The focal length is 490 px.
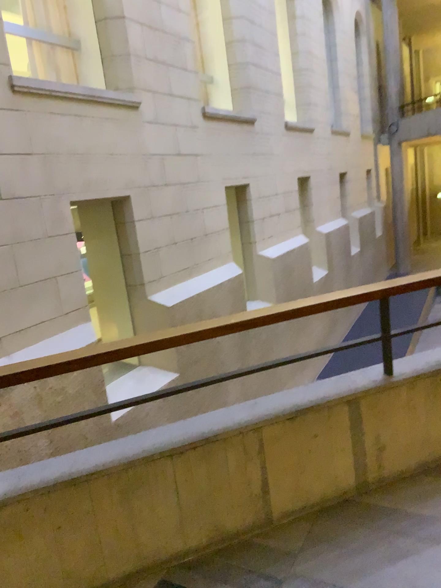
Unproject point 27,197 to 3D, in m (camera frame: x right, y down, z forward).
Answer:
(-1.82, -0.86, 4.64)

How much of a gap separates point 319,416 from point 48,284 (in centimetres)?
347

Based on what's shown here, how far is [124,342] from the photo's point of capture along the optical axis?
74.3 inches

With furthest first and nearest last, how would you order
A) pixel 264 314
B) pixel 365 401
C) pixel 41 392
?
pixel 41 392 > pixel 365 401 > pixel 264 314

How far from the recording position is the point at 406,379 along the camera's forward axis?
2330 mm

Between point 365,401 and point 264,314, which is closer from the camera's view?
point 264,314

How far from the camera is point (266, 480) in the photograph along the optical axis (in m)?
2.08

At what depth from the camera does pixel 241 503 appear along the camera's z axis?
6.76 ft

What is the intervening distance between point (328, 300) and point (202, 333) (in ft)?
1.96

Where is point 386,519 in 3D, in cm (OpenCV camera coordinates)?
(70, 98, 207)

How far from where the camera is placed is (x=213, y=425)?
6.80 feet

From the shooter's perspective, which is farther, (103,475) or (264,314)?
(264,314)

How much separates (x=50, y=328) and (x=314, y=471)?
338 centimetres

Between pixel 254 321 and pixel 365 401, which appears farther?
pixel 365 401

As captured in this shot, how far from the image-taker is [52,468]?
186 centimetres

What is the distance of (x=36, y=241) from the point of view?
472cm

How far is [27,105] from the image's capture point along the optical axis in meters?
4.55

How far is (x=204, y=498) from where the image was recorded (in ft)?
6.55

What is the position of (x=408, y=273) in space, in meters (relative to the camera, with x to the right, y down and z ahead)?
(0.91, -0.07, 2.35)

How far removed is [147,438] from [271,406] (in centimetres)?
56

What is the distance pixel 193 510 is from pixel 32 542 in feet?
2.00

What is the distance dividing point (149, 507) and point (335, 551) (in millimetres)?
747

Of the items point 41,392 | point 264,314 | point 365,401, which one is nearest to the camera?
point 264,314
